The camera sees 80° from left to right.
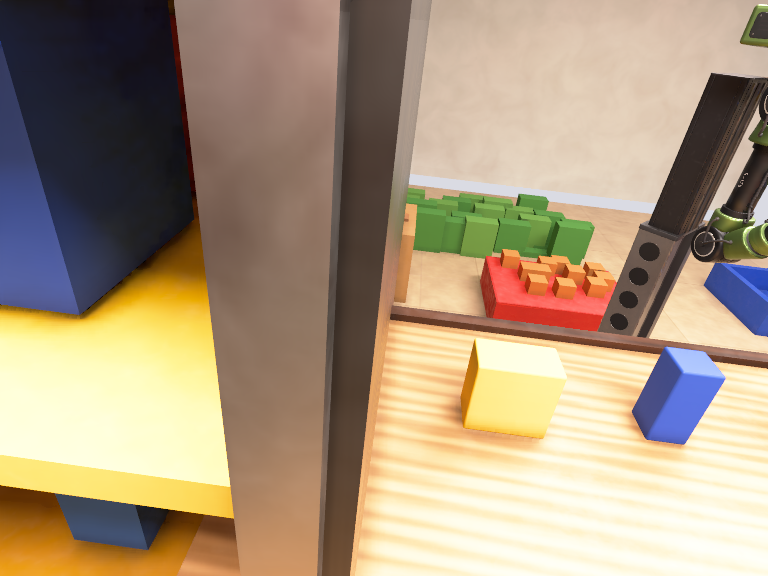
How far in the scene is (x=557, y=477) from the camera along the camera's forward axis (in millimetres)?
823

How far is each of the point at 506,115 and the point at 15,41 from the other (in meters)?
5.531

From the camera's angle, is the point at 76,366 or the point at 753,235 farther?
the point at 753,235

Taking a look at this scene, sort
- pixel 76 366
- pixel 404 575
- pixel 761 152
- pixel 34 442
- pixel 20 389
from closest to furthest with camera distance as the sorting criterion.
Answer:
pixel 34 442 < pixel 20 389 < pixel 76 366 < pixel 404 575 < pixel 761 152

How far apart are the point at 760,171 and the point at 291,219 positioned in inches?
54.60

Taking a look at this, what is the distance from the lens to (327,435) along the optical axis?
0.812 feet

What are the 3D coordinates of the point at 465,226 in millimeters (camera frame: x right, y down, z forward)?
(663, -500, 3733)

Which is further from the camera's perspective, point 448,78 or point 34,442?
point 448,78

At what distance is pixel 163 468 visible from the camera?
0.358 meters

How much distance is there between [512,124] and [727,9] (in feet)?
7.497

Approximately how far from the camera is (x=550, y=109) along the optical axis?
524.5cm

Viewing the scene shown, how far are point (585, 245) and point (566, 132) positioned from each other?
221.5 centimetres

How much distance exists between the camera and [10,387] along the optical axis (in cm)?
41.4

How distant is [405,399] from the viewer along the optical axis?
0.956m

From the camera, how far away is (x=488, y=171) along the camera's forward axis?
5658 mm

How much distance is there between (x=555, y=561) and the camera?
69.2 centimetres

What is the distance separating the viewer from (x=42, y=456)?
357 mm

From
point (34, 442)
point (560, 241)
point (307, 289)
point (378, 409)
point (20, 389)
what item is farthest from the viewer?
point (560, 241)

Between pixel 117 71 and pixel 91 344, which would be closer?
pixel 91 344

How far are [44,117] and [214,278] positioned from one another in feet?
1.202

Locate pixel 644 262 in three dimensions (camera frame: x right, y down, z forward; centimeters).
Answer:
(85.9, -8.4, 151.4)

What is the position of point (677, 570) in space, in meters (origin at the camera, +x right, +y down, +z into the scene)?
(0.446, 0.429, 0.698)

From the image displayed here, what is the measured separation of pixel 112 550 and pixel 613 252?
4.389 meters
